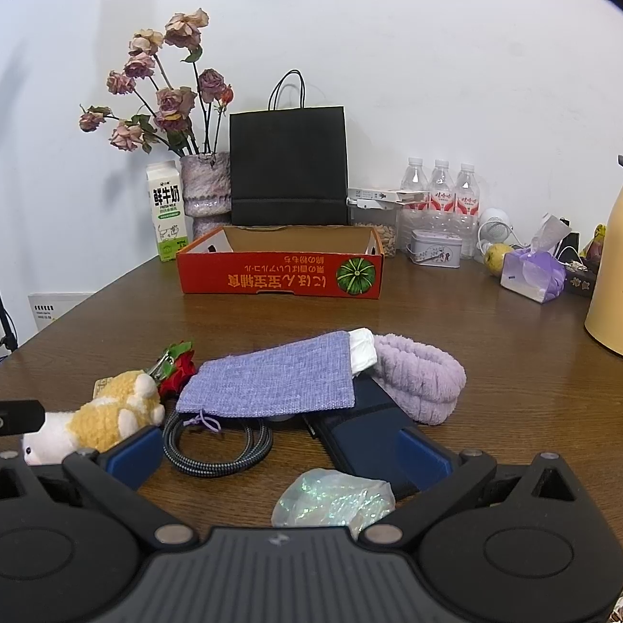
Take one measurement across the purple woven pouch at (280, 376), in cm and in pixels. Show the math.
Physical span ≈ 14.1 cm
Edge pixels: (184, 388), (350, 368)
Apparent span = √((350 - 184)² + (388 - 368)²) = 167 px
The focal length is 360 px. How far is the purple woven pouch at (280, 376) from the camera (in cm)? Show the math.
Distance = focal length × physical span / apparent span = 360 × 14.1 / 167 = 30.4 cm
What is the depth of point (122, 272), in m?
1.038
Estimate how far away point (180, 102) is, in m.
0.567
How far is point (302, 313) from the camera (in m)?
0.497
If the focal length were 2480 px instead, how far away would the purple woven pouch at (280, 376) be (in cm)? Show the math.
Distance = focal length × physical span / apparent span = 2480 × 14.1 / 167 = 209.4 cm
